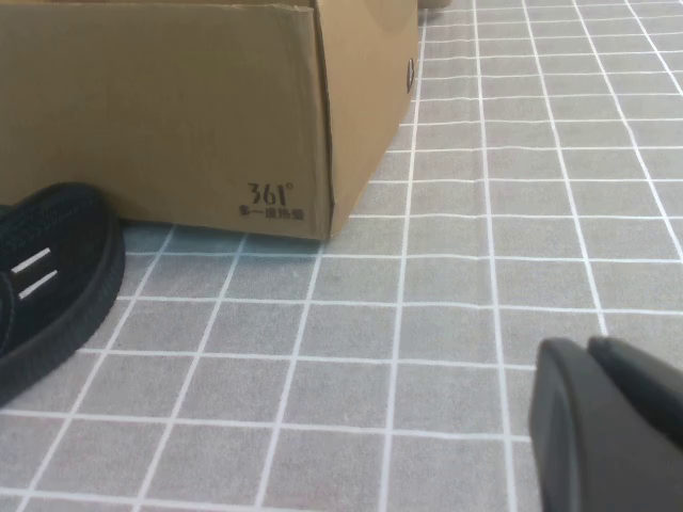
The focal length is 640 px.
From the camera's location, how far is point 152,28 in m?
0.301

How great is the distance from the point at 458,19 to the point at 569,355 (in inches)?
23.01

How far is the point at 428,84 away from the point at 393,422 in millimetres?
332

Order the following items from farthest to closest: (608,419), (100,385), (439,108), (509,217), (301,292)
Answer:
(439,108) → (509,217) → (301,292) → (100,385) → (608,419)

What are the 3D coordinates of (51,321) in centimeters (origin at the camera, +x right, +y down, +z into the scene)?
(-13.3, 2.8, 30.8)

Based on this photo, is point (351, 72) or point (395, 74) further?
point (395, 74)

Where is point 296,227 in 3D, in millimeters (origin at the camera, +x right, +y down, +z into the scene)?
(-20, -20, 352)

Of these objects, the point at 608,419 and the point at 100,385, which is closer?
the point at 608,419

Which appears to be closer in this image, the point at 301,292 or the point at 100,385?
the point at 100,385

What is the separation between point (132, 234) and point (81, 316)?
0.090 m

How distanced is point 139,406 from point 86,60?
0.175 meters

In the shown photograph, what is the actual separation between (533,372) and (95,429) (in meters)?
0.195

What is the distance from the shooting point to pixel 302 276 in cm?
35.3

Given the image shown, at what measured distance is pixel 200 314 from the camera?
1.104 ft

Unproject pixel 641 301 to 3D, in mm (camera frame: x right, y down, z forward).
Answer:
(151, 19, 317)

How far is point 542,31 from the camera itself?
587mm

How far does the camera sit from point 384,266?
0.354 meters

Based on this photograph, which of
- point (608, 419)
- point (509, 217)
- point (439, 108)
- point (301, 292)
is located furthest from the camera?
point (439, 108)

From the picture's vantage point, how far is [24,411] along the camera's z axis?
11.69 inches

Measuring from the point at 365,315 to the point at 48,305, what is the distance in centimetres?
15.9

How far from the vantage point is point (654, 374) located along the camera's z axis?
3.96 inches

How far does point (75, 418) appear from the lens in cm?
29.1

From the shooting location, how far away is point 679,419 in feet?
0.295
